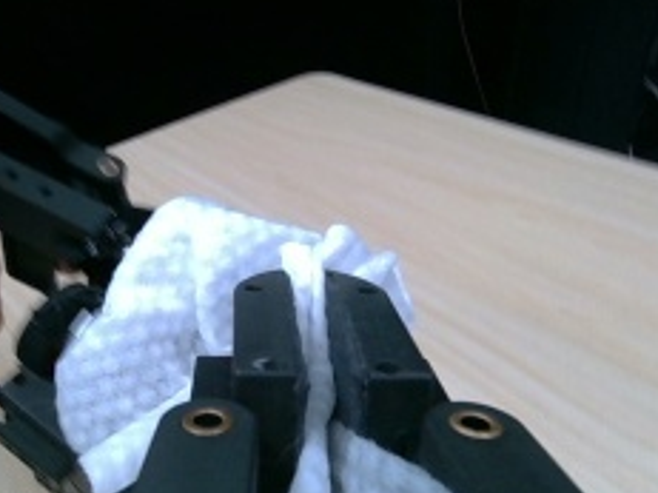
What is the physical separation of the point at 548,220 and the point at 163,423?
1.241 feet

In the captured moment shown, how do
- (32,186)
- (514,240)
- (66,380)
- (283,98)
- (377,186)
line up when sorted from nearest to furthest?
(66,380) → (32,186) → (514,240) → (377,186) → (283,98)

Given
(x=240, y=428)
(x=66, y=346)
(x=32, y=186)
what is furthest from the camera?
(x=32, y=186)

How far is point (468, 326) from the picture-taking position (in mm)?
329

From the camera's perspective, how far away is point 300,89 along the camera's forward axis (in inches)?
24.67

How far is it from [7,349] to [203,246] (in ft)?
0.874

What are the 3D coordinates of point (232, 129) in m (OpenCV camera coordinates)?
(-0.088, -0.105, 0.555)

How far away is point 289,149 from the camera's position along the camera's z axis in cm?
51.4

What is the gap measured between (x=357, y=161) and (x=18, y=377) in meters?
0.386

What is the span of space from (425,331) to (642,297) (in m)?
0.115

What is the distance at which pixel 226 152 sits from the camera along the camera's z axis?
1.685 feet

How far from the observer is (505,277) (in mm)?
363

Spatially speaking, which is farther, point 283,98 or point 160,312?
point 283,98

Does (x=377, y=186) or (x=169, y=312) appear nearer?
(x=169, y=312)

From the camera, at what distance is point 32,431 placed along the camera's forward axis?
12.5 cm

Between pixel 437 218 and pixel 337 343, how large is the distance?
335 millimetres

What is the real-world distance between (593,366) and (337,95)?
1.259 feet

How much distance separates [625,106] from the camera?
159.9 centimetres

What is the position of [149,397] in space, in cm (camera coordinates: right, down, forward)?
(-3.0, 2.5, 9.9)

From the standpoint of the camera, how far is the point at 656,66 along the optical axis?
1619 millimetres

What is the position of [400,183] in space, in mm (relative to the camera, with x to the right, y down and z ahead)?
(49, -45, 458)

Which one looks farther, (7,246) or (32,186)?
(7,246)

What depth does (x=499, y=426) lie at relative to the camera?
71 mm
